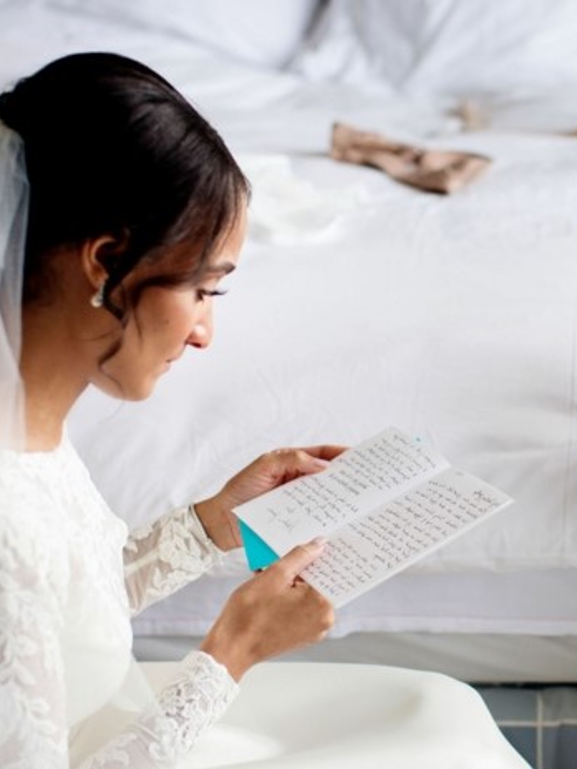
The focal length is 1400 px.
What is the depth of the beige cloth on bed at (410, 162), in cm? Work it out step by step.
Edges: (329, 141), (479, 175)
Real size ≈ 27.3 cm
Apparent size = √((479 − 329)² + (175 − 141)²) = 154 px
Distance = focal length × real size ÷ apparent size = 1400 × 27.3 ÷ 154 = 248.2 cm
